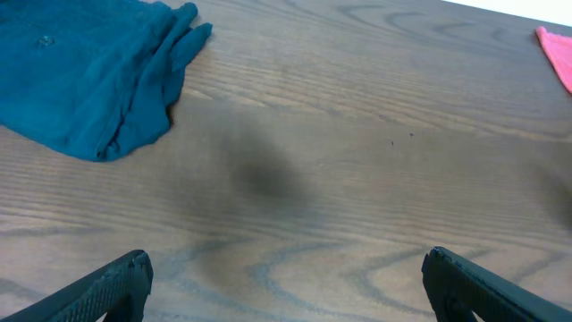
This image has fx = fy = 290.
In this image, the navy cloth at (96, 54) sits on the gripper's left.
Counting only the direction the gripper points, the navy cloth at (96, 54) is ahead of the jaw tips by 0.305 meters.
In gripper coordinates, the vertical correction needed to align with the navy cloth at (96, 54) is 0.035 meters up.
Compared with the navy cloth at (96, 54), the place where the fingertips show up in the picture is lower.
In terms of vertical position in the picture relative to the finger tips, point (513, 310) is further down.
